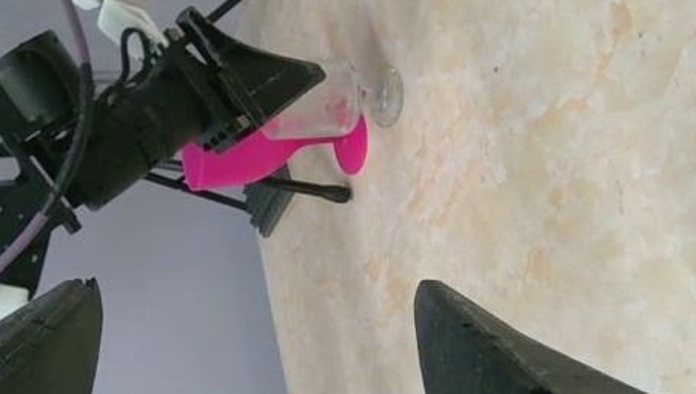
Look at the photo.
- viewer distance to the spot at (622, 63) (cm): 38.3
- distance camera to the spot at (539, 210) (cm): 44.9
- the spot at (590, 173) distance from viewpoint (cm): 40.8
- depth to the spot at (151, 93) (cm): 43.9
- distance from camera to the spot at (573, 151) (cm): 41.8
